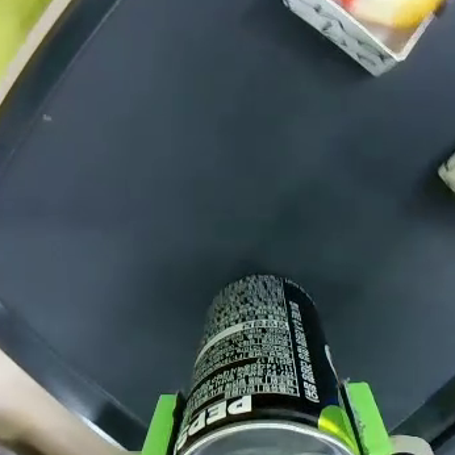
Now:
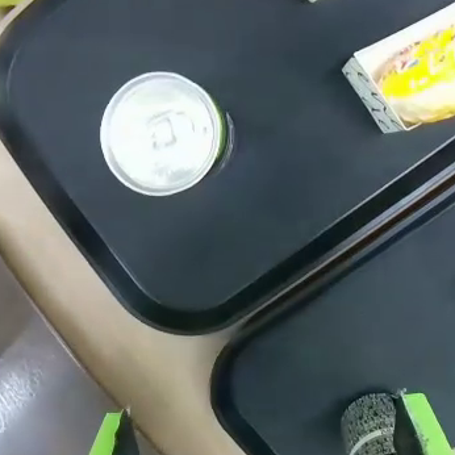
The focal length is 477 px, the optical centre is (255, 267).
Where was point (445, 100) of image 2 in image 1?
out of view
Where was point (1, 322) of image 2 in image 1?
out of view
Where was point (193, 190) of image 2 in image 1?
hidden
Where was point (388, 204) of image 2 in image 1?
out of view
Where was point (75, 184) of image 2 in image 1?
[106, 383]
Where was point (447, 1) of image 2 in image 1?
out of view
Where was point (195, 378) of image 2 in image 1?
out of view
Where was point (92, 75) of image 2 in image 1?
[84, 245]
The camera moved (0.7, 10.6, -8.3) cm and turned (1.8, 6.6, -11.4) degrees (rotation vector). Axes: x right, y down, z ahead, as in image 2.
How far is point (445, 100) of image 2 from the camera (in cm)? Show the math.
In image 1: out of view, so can't triangulate
Depth by eye ≈ 20.8 cm
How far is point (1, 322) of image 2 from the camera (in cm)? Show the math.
In image 1: out of view, so can't triangulate
Depth by eye ≈ 33.7 cm
